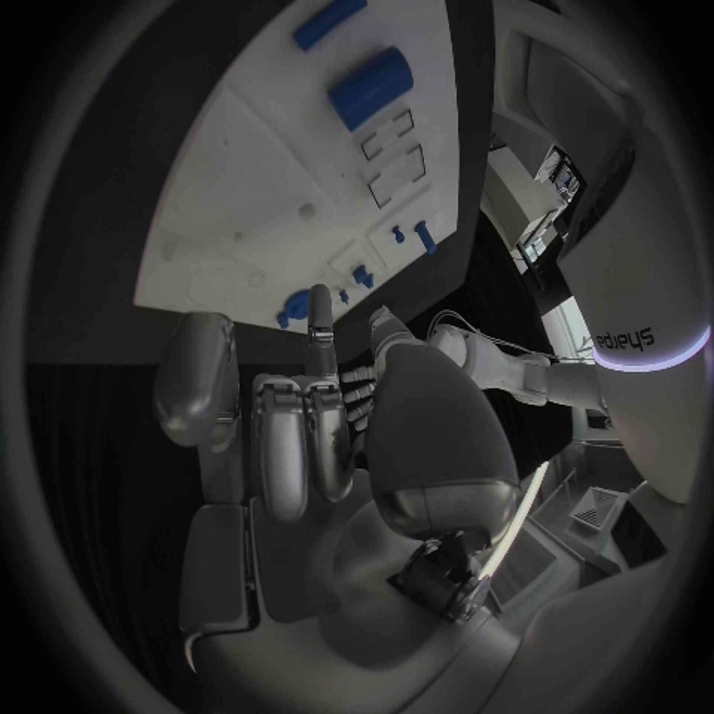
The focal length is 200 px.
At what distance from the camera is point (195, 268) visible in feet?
0.576

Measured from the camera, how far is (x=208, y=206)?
0.125 meters

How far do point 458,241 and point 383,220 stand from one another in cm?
26.7

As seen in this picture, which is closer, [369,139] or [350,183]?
[369,139]

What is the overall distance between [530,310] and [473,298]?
455mm

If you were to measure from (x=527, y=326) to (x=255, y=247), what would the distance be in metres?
1.644

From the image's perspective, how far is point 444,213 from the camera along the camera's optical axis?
297 millimetres

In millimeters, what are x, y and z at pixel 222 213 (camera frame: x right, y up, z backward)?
(-114, 101, -138)

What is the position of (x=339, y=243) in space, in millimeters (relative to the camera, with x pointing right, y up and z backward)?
(-17, 126, -263)

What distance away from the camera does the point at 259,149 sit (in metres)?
0.113

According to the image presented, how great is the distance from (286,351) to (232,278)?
0.279 meters

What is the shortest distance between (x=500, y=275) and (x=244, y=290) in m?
1.589

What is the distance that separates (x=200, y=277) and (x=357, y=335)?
0.481 m

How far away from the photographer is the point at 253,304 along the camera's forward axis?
0.281m

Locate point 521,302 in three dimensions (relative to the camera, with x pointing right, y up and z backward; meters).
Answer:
(1.225, 0.306, -1.127)

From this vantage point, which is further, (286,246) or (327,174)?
(286,246)

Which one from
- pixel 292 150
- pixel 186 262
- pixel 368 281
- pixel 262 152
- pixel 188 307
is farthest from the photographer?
pixel 368 281

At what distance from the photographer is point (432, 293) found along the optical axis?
639mm

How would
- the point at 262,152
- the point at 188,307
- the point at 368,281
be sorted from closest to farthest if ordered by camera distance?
the point at 262,152
the point at 188,307
the point at 368,281

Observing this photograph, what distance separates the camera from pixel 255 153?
114 millimetres

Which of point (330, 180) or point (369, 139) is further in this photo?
point (330, 180)

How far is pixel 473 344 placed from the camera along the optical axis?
0.481m

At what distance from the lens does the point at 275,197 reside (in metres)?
0.155
